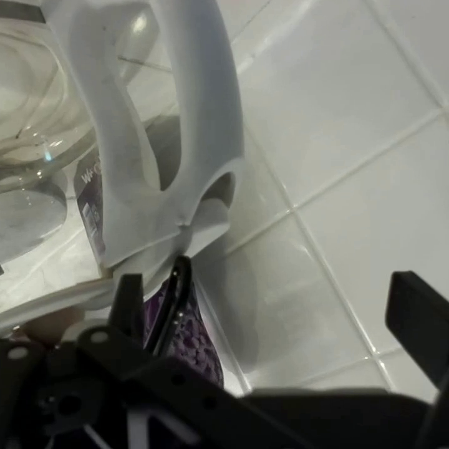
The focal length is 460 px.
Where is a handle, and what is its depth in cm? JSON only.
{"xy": [148, 214], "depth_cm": 16.5}
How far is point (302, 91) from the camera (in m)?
0.32
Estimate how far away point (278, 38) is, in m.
0.32
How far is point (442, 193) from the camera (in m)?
0.27
